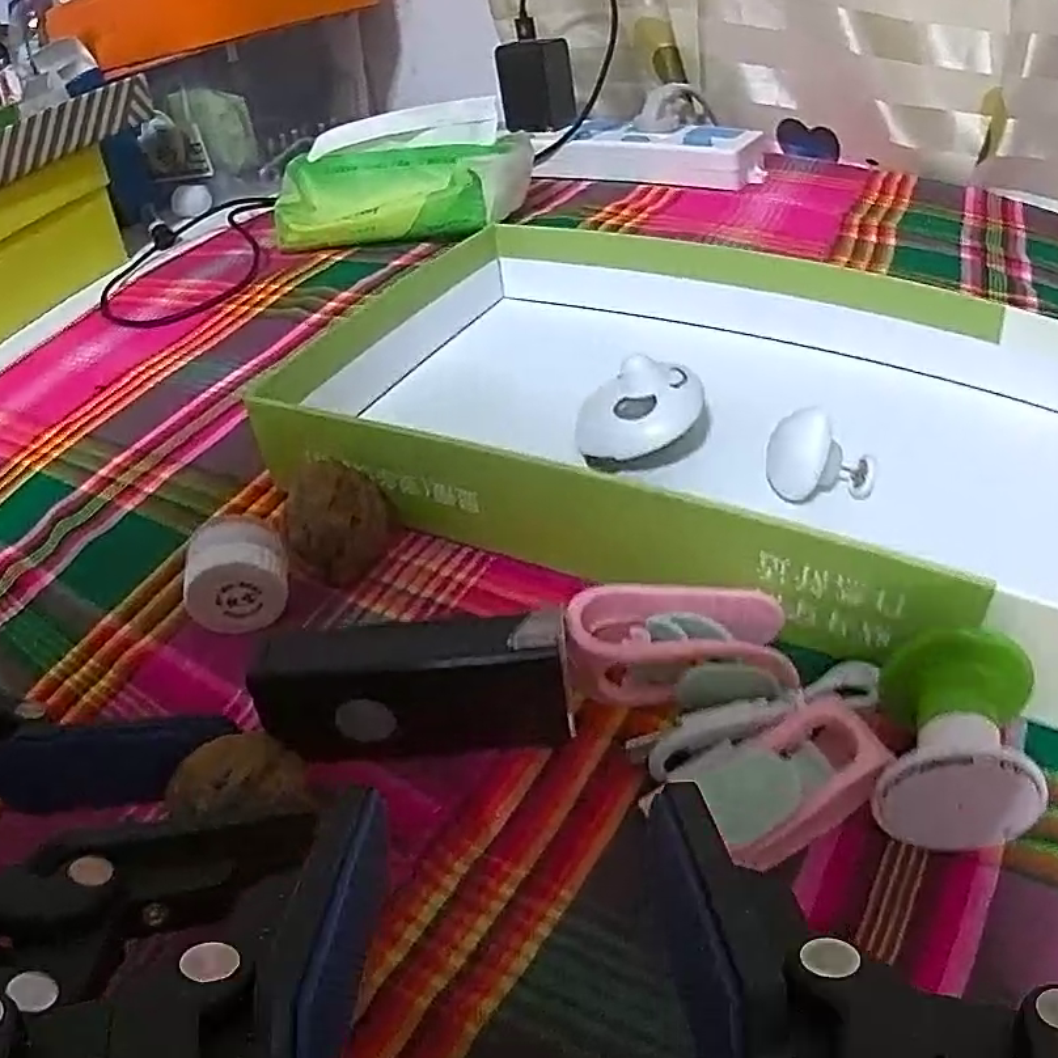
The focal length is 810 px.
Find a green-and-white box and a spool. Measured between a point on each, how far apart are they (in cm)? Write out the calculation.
Green-and-white box: pixel (1006, 513), depth ≈ 20.1 cm
Spool: pixel (235, 591), depth ≈ 19.4 cm
Offset in the image plane ≈ 21.4 cm
Depth offset = 20.1 - 19.4 = 0.7 cm
Total distance = sqrt(offset in the image plane^2 + depth offset^2) = sqrt(21.4^2 + 0.7^2) = 21.4 cm
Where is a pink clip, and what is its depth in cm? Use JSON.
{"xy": [605, 620], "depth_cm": 17.6}
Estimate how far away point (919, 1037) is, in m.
0.06
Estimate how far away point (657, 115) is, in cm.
45.3
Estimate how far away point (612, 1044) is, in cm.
12.3
